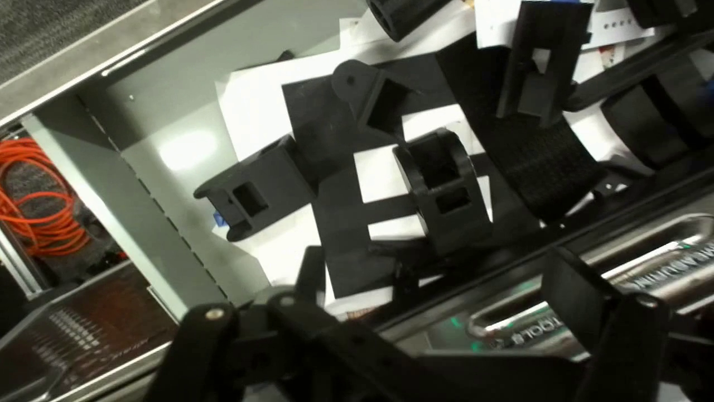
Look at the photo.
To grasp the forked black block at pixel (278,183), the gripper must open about 6.6 cm.
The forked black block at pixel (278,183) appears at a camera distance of 27.7 cm.
